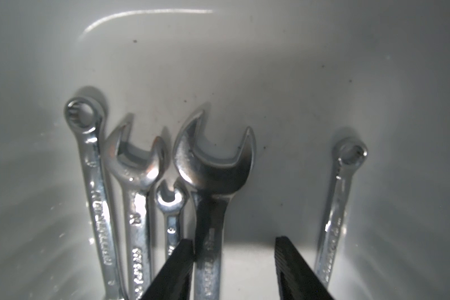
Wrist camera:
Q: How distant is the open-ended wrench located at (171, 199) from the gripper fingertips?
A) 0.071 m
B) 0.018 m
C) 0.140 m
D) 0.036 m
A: D) 0.036 m
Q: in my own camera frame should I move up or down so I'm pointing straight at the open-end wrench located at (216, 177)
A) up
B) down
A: A) up
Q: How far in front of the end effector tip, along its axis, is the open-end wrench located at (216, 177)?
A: 0.008 m
